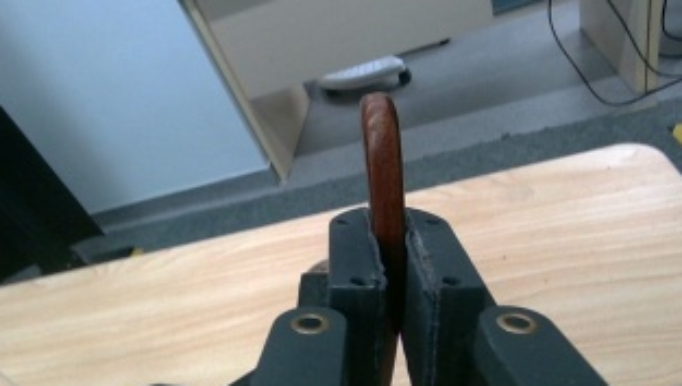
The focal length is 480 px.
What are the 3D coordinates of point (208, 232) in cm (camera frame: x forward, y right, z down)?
(159.1, -44.7, 13.3)

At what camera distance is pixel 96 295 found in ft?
1.472

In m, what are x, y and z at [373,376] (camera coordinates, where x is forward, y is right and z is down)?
(0.078, 0.005, 0.031)

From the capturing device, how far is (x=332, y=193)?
151.1 cm

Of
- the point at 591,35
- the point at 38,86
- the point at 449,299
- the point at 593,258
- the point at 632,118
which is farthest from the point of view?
the point at 591,35

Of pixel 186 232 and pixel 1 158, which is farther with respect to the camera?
pixel 186 232

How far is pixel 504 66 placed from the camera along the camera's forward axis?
1743mm

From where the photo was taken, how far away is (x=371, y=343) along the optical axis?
0.252 feet

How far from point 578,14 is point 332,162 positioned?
1136 millimetres

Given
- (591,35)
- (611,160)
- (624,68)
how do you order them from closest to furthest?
1. (611,160)
2. (624,68)
3. (591,35)

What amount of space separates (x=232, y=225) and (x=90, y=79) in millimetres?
630

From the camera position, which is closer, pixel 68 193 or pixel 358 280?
pixel 358 280

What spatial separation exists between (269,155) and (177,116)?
0.320 meters

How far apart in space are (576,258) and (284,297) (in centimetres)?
20.3

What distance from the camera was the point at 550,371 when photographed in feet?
0.191

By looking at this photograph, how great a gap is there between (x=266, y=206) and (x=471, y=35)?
116.6 cm

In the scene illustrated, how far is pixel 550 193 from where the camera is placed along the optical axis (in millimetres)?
344

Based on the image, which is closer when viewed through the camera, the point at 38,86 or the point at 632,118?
the point at 632,118

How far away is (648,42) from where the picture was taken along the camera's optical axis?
4.134 feet

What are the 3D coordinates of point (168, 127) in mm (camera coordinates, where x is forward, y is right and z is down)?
(1588, -572, -216)

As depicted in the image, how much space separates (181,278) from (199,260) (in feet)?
0.073

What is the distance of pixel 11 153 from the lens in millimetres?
1364

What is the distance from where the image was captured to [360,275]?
80 mm
